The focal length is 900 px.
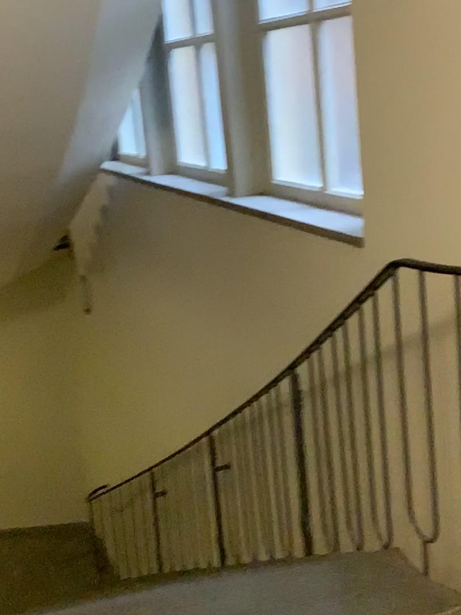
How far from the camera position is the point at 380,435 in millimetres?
3098

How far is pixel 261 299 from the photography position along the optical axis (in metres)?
4.60

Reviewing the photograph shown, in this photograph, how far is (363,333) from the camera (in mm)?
3528

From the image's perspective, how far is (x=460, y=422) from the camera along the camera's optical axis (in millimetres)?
3030

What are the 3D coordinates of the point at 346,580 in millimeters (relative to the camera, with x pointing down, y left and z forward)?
(769, -331, 2616)

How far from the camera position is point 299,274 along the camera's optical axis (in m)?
4.20

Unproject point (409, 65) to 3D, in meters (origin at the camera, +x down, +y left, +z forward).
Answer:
(-0.81, -0.60, 2.96)

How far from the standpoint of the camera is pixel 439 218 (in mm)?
2971

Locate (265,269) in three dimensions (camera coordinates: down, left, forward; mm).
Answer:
(-190, -178, 4535)

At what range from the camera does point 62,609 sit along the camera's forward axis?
2655mm

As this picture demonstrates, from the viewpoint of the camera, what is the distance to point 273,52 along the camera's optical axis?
187 inches

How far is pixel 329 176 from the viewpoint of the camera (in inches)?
179

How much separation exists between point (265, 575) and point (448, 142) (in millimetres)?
1444
